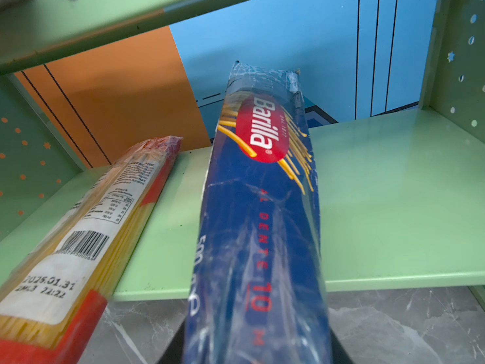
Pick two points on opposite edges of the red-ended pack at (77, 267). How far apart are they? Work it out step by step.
True span ≈ 6.8 cm
Edges: (43, 238), (110, 297)
Span in pixels = sqrt((110 - 43)^2 + (297 - 238)^2) = 89 px
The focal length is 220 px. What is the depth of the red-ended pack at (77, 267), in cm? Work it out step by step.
Distance from the camera = focal length * true span / span in pixels = 220 * 6.8 / 89 = 16.8 cm
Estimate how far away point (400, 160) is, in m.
0.201
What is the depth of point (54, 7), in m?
0.063
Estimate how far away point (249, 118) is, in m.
0.131
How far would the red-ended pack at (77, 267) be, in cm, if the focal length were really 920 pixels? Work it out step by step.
Distance from the camera = focal length * true span / span in pixels = 920 * 6.8 / 89 = 70.3 cm
